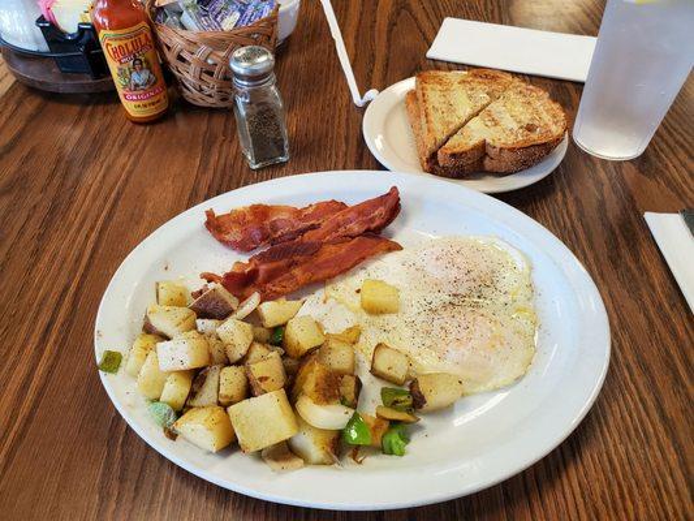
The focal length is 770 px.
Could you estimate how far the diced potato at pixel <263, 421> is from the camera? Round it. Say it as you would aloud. Forty-three centimetres.
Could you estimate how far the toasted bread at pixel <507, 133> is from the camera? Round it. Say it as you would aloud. Sixty-one centimetres.
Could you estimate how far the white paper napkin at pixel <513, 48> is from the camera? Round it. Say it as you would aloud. Seventy-five centimetres.
